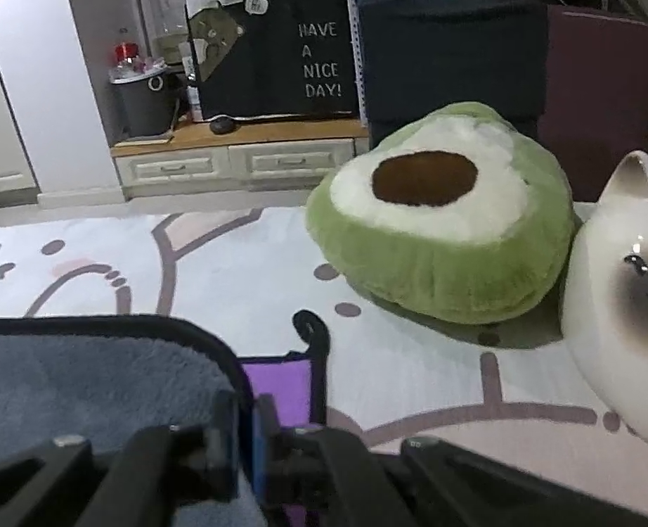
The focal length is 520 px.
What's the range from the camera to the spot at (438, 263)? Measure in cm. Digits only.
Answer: 28.0
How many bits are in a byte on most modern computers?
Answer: Eight bits
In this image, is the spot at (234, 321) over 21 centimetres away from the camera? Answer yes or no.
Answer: Yes.
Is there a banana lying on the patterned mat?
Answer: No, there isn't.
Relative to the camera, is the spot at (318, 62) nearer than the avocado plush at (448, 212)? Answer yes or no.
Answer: No.
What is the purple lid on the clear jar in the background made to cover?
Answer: The lid on the clear jar in the background is red, not purple, and it covers the top of the jar.
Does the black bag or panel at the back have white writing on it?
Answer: Yes, it has white writing in capital letters.
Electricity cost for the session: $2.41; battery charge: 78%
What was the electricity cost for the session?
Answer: $2.41
